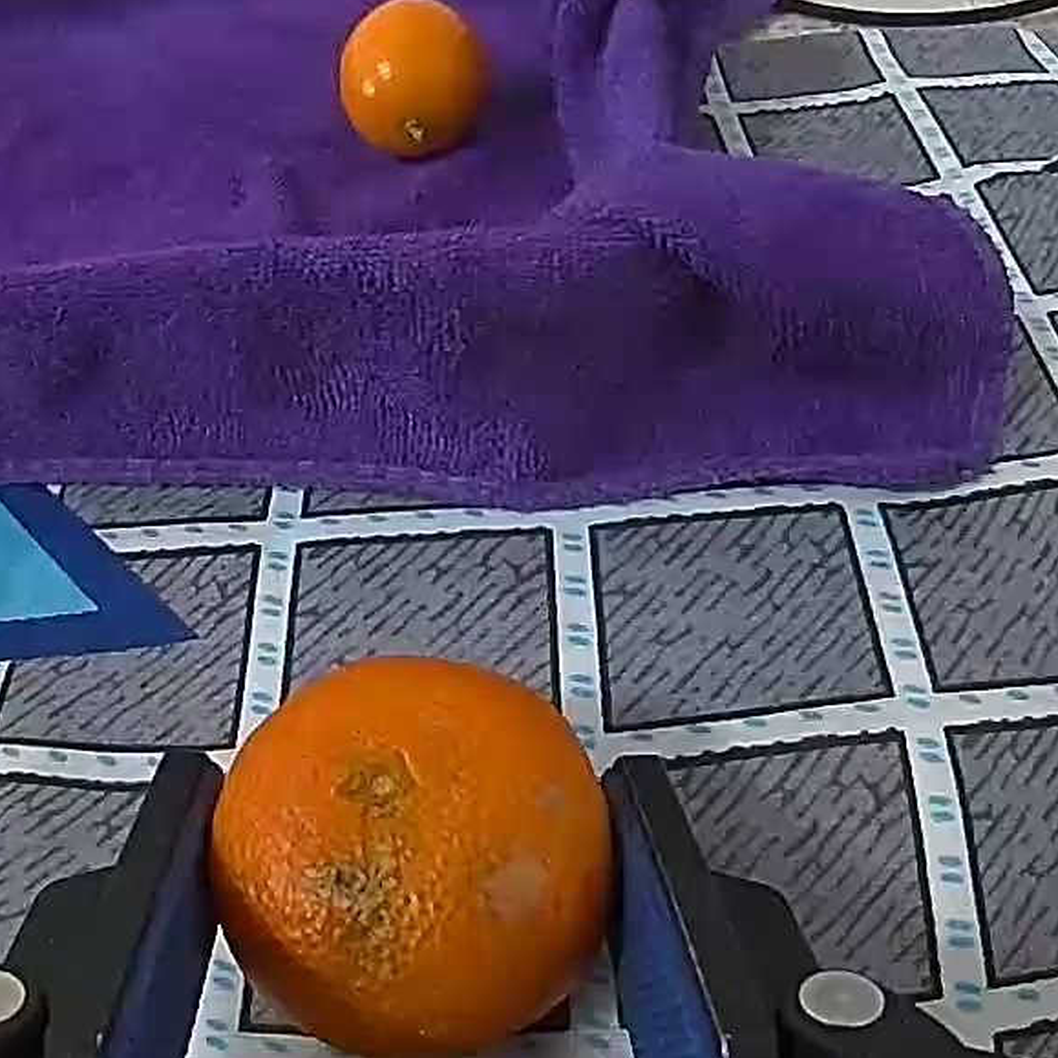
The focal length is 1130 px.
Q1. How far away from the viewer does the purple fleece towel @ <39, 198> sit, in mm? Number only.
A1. 242

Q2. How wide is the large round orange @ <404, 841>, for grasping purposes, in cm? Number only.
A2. 3.7

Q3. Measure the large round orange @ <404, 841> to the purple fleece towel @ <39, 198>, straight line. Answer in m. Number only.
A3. 0.197

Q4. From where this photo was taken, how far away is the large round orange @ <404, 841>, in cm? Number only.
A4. 9.5

